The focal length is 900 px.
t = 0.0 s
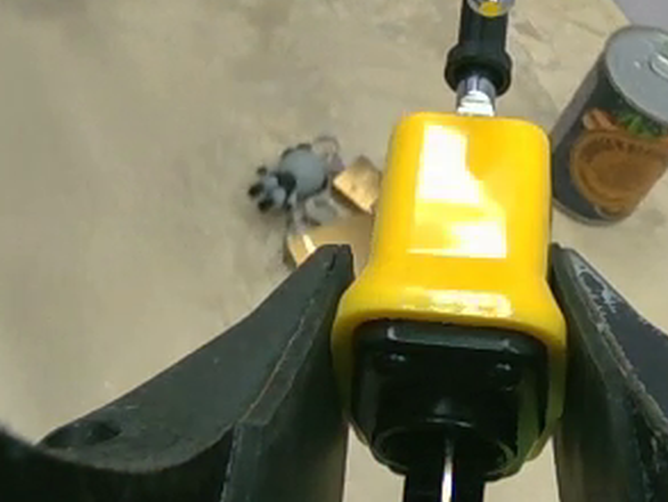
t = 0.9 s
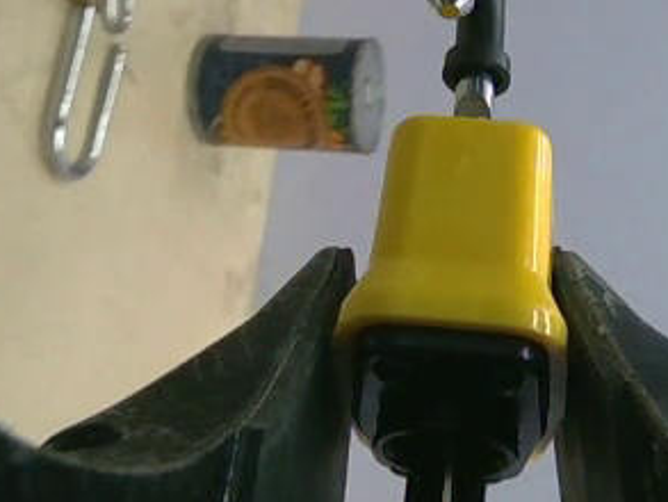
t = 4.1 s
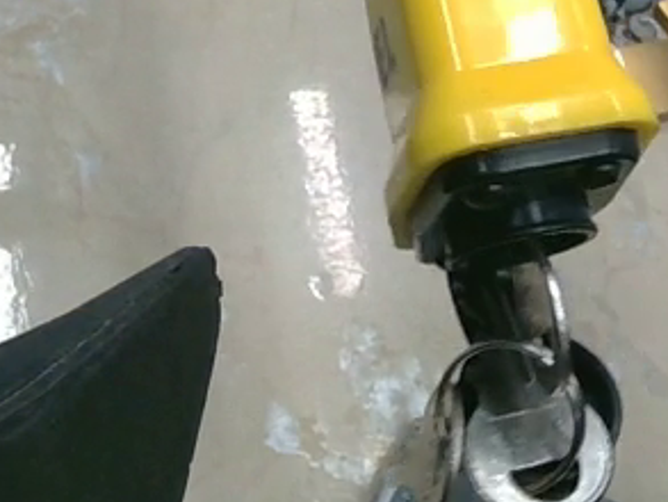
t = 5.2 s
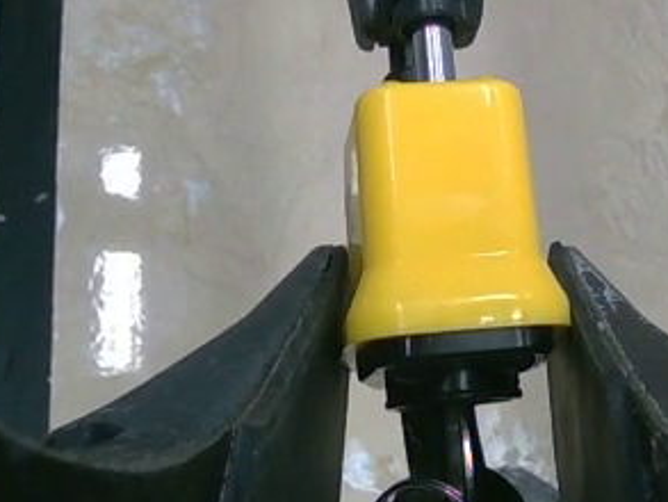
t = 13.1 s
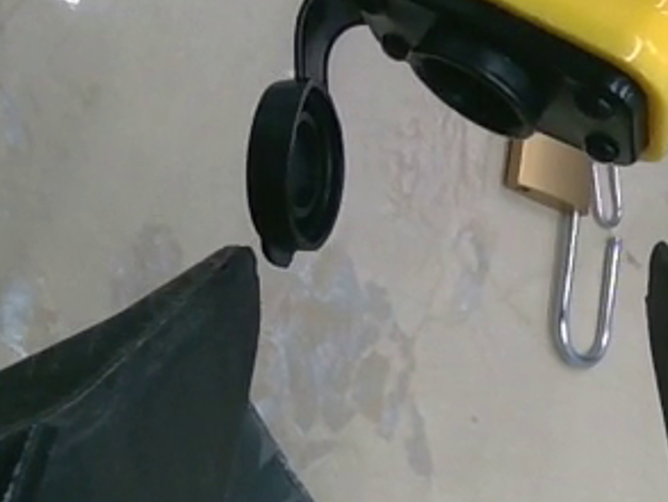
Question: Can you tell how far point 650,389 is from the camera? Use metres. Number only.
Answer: 0.517

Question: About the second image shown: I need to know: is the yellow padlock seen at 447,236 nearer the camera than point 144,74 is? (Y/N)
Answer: Y

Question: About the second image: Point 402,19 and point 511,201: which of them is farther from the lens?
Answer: point 402,19

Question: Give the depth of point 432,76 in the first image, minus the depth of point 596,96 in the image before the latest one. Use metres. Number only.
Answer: 0.101

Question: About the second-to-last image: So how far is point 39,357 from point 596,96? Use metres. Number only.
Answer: 0.320

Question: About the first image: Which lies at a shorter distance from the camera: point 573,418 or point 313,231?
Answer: point 573,418

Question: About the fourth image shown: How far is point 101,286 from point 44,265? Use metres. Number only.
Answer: 0.031

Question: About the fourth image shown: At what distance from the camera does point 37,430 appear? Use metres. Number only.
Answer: 0.447

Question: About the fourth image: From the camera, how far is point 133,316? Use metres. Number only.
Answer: 0.461

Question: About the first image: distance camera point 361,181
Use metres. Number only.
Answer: 0.523

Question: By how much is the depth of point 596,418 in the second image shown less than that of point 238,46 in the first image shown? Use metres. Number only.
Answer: 0.481

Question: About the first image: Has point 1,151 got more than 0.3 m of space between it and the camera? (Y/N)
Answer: Y

